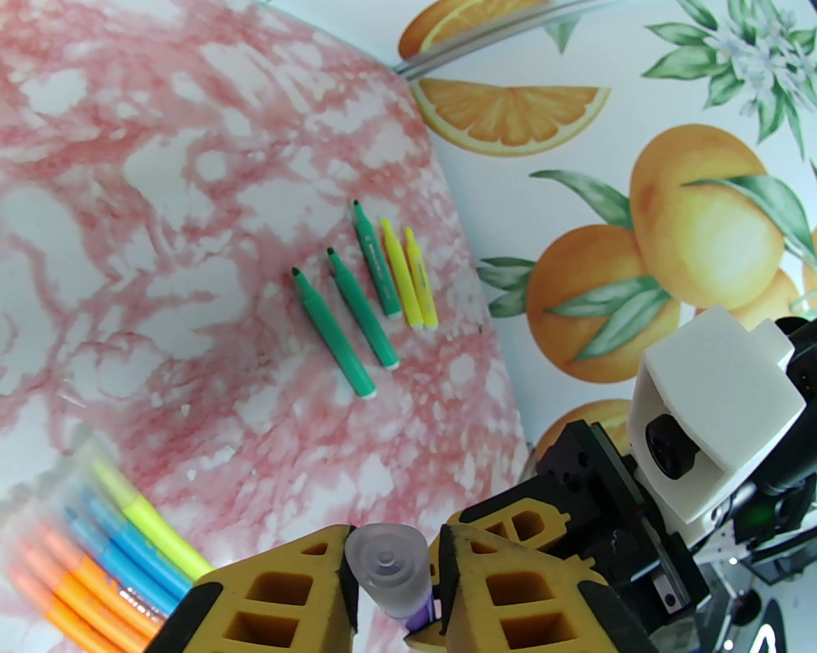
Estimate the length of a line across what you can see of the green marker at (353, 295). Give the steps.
True span ≈ 12.0 cm
Opposite edges: (328, 249), (394, 368)
Apparent span = √((394 - 328)² + (368 - 249)²) = 136 px
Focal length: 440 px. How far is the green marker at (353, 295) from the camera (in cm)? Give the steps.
Depth = focal length × true span / apparent span = 440 × 12.0 / 136 = 38.8 cm
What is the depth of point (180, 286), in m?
0.23
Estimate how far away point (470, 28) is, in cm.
58.6
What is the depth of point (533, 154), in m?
0.64
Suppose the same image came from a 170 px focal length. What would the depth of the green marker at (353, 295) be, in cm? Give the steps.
Depth = focal length × true span / apparent span = 170 × 12.0 / 136 = 15.0 cm
